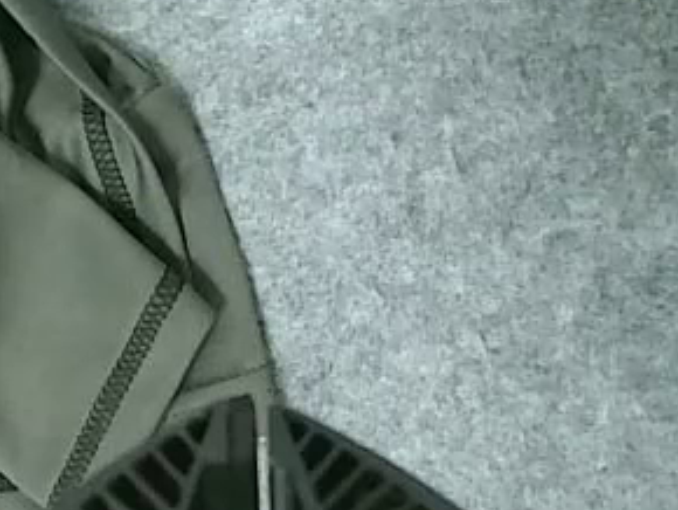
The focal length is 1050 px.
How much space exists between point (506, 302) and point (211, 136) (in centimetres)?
9.1

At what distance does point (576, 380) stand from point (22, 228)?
14.7 cm

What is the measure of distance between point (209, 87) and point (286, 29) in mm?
26

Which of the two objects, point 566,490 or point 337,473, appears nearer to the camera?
point 337,473

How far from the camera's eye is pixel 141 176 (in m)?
0.275

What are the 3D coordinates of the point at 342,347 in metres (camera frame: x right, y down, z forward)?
(0.001, 0.025, 0.282)

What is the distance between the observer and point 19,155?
0.265 metres

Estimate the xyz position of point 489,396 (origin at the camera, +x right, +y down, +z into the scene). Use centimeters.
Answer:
(3.9, 3.7, 27.7)

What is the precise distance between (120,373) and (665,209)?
147mm

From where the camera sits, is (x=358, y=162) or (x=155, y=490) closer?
(x=155, y=490)

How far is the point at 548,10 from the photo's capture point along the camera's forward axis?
276 millimetres

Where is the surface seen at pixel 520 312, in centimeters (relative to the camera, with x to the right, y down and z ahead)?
(4.7, 1.5, 27.6)

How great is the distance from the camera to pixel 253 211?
28.6cm

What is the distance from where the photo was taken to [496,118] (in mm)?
277

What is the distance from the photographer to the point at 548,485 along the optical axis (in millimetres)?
275

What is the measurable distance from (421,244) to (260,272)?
0.145 feet

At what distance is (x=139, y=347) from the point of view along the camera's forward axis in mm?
274

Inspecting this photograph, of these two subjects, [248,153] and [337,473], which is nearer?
[337,473]

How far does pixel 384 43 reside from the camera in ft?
0.925

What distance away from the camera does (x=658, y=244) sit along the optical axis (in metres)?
0.271

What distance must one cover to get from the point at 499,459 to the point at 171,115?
125 mm
